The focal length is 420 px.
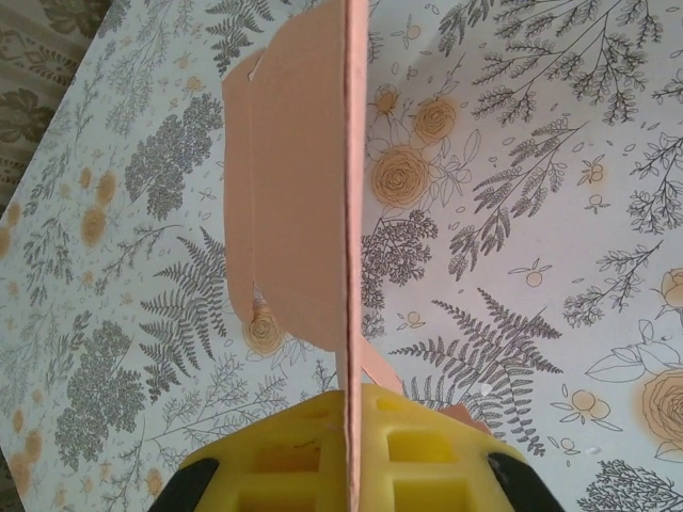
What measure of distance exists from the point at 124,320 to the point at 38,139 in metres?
0.280

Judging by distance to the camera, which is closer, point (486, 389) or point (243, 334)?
point (486, 389)

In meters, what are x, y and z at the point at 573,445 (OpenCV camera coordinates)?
(0.119, 0.098, 0.215)

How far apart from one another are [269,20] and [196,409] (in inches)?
12.62

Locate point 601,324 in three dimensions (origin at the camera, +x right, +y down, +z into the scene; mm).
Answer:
(133, 35, 214)

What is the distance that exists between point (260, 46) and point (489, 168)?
0.215m

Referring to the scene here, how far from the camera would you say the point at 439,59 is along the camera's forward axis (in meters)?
0.267

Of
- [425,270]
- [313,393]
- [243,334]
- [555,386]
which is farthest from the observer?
[243,334]

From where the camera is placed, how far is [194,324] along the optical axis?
34.4 centimetres

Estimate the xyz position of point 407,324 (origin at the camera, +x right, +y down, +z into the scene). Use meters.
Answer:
(0.039, 0.043, 0.261)

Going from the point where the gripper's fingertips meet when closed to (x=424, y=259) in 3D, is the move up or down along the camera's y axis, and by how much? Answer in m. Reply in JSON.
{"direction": "up", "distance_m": 0.032}

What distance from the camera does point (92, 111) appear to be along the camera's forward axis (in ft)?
1.438

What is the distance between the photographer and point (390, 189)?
0.275 m

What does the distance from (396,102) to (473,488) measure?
260 millimetres

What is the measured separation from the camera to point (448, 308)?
250 mm

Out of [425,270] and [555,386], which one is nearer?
[555,386]

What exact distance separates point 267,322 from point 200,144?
16.8cm

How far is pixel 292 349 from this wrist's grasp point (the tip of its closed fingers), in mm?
210

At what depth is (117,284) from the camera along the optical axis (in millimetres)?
393

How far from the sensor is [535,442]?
22.3 cm

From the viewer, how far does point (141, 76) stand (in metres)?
0.405

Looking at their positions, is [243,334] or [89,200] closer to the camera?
[243,334]

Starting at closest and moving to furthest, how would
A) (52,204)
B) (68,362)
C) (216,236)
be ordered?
1. (216,236)
2. (68,362)
3. (52,204)

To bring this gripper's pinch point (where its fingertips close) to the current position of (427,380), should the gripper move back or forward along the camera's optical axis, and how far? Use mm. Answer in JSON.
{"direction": "forward", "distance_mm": 159}

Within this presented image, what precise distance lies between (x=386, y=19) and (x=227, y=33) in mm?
150

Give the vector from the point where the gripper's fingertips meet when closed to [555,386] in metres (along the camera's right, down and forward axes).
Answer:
(0.111, 0.035, 0.127)

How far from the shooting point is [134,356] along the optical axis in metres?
0.374
